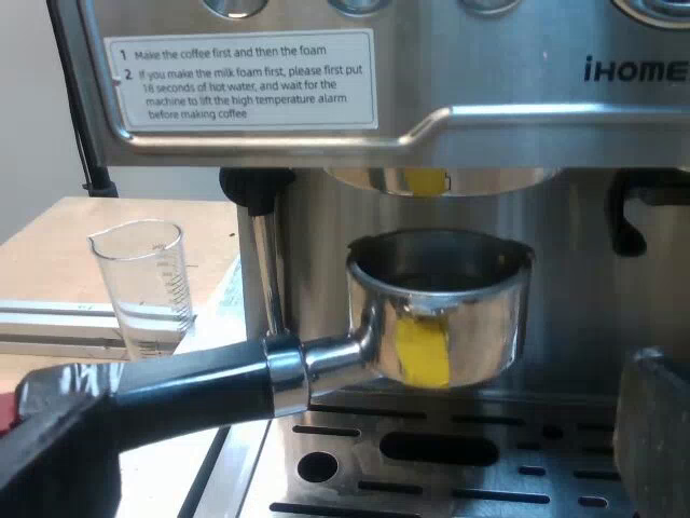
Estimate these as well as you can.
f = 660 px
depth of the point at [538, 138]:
16.9 centimeters
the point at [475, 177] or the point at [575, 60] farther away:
the point at [475, 177]
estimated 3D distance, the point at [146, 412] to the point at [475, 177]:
11.8 centimeters
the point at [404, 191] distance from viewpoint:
19.9 centimeters
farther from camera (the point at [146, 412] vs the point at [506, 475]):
the point at [506, 475]
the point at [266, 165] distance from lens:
18.3 centimeters
